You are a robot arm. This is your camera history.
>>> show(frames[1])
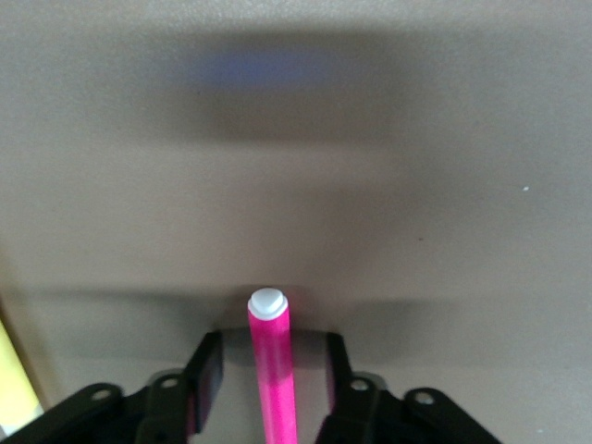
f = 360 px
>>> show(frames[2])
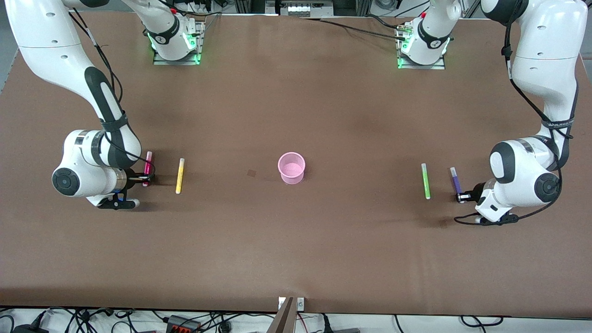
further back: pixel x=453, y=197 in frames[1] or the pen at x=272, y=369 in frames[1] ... The pen at x=272, y=369 in frames[1].
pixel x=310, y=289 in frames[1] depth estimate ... 14 cm.
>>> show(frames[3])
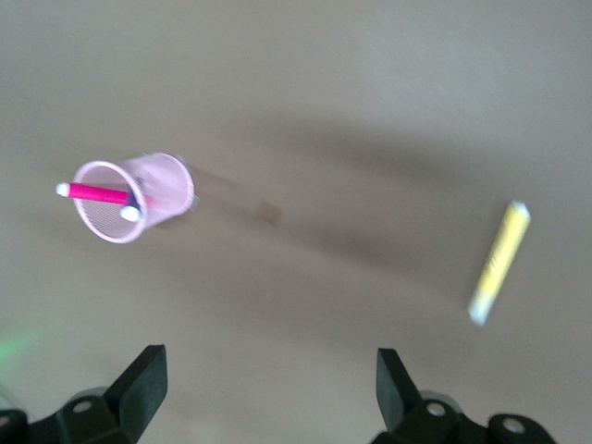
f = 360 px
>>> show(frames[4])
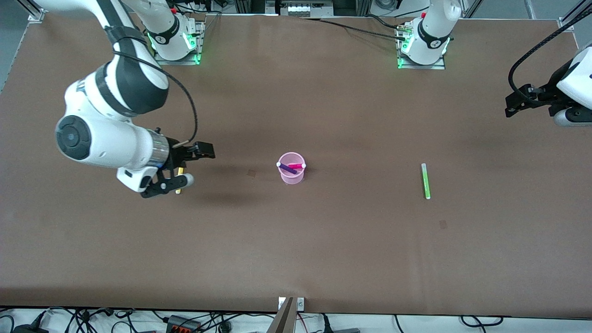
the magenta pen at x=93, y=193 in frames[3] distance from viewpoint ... 38 cm.
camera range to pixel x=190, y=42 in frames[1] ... 11 cm.
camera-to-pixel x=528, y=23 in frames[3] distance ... 31 cm.
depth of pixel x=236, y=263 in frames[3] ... 47 cm.
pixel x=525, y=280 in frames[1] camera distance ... 14 cm.
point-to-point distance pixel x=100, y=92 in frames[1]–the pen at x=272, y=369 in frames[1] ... 12 cm.
